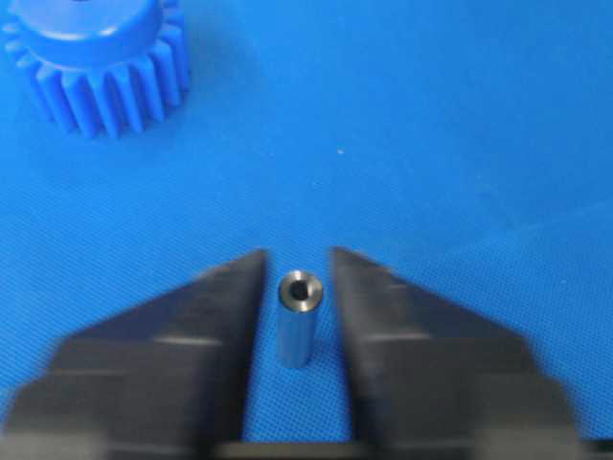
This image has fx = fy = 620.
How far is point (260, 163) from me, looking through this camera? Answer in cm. 23.4 centimetres
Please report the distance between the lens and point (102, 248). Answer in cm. 21.3 centimetres
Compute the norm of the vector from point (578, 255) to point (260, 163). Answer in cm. 11.9 centimetres
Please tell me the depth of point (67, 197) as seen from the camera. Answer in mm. 223 millimetres
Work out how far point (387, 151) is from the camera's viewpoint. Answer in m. 0.239 metres
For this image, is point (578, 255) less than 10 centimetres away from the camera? nope
